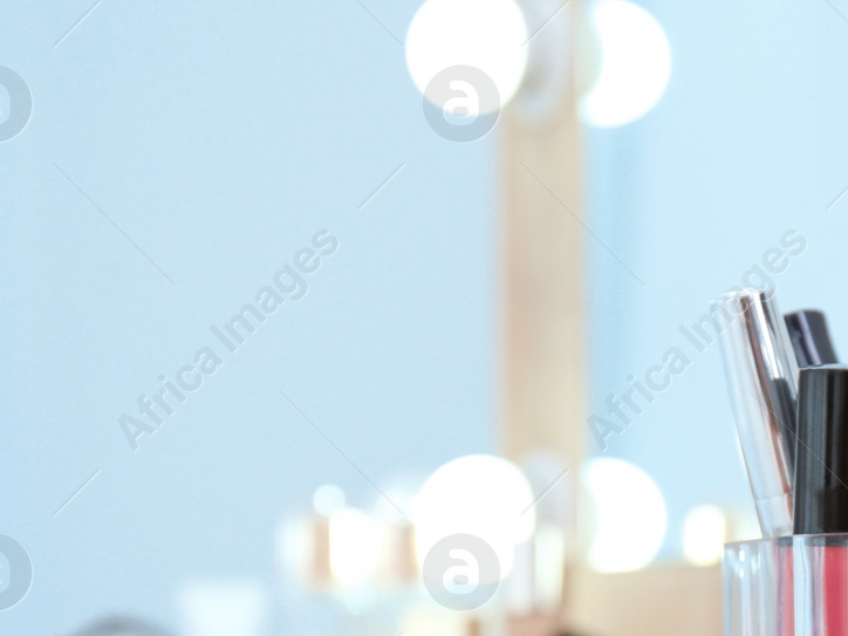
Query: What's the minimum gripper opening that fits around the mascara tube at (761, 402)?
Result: 1.6 cm
